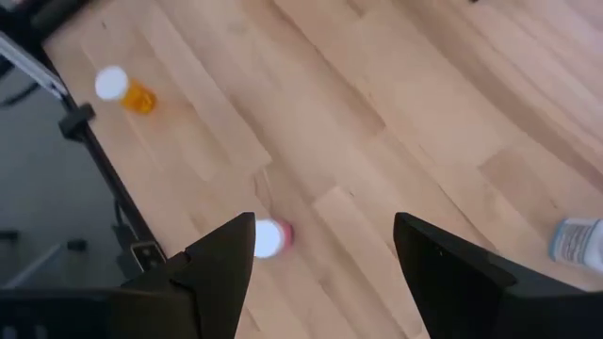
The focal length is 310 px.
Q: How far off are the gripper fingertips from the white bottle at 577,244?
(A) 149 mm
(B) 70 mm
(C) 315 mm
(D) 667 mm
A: (C) 315 mm
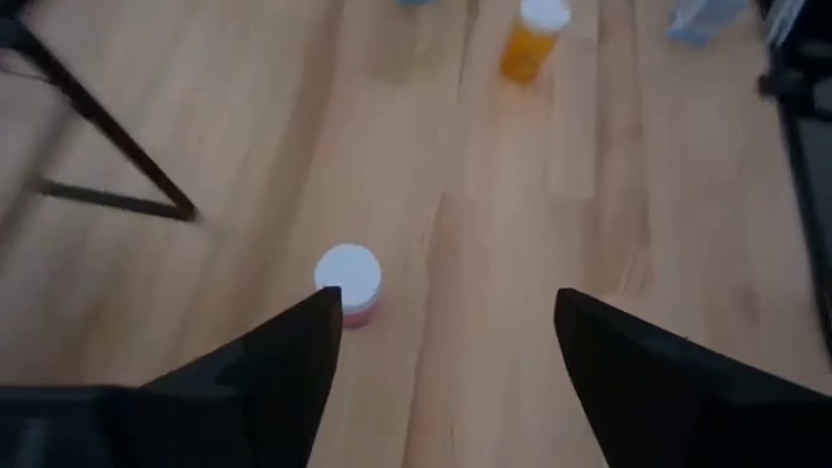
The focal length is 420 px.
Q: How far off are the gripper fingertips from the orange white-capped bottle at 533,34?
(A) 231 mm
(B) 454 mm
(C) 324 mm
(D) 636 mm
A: (C) 324 mm
